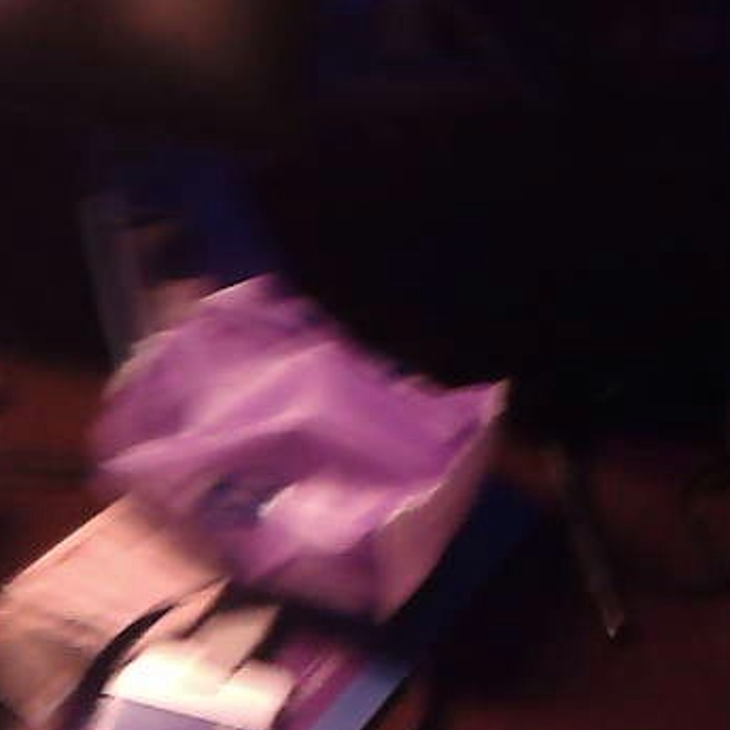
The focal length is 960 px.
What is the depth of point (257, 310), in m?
0.40
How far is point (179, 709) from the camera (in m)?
0.36
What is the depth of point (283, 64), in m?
0.36
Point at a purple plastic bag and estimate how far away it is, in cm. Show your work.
Position in the image: (329, 470)
Edges: (123, 367), (459, 523)
Size in the image = √((459 - 123)² + (523 - 367)²) = 370 px
Actual size ≈ 14.2 cm
Depth = focal length · actual size / size in the image = 960 · 14.2 / 370 = 36.8 cm
